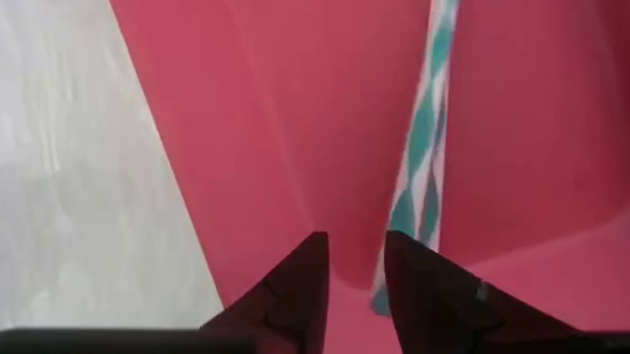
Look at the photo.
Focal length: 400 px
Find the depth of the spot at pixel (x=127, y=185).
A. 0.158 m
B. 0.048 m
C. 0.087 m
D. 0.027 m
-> A
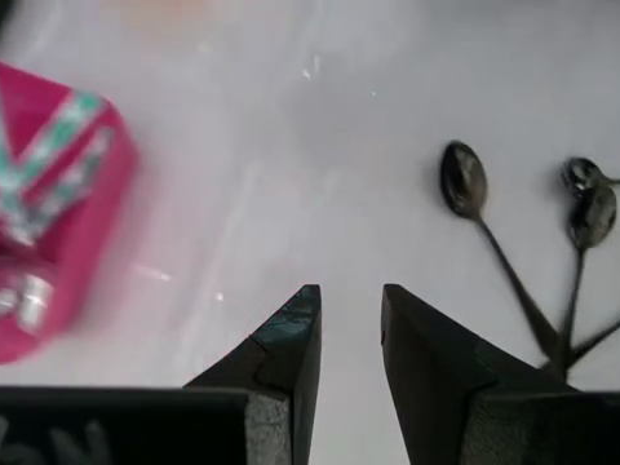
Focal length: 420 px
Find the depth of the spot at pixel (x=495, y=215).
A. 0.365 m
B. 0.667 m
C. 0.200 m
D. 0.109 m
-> A
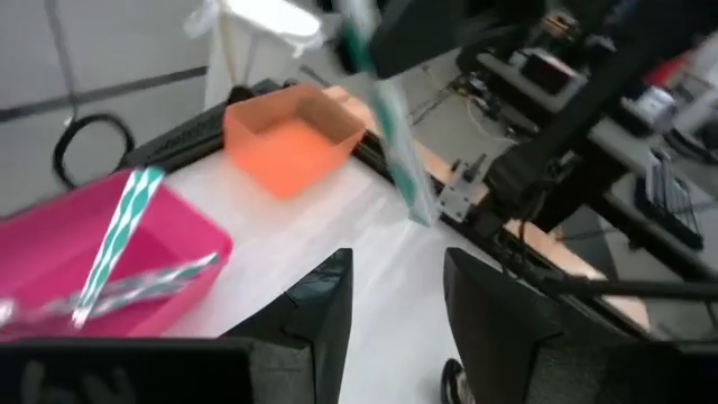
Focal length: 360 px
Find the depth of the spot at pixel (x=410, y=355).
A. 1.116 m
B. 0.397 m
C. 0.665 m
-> B
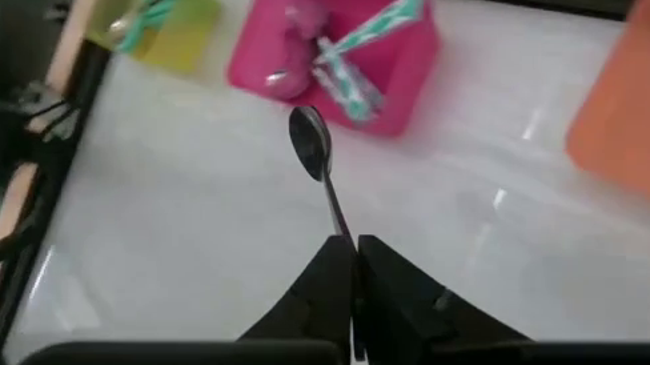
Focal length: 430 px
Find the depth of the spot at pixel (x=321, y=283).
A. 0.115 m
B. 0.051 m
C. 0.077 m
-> C
